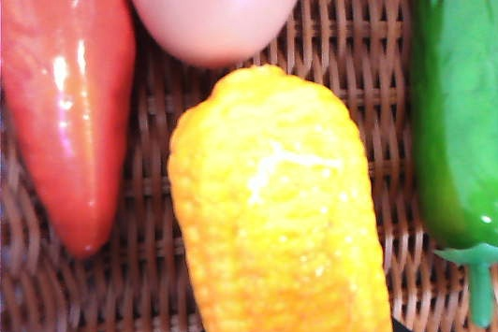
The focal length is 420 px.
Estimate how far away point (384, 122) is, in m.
0.142
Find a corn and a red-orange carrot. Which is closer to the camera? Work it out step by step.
Corn: at (290, 261), depth ≈ 7.9 cm
Red-orange carrot: at (65, 121), depth ≈ 10.5 cm
Depths: 7.9 < 10.5
Answer: corn
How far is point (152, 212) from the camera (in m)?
0.135
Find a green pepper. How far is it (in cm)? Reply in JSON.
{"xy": [477, 140], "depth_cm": 11.3}
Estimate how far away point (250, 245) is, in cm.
7.9
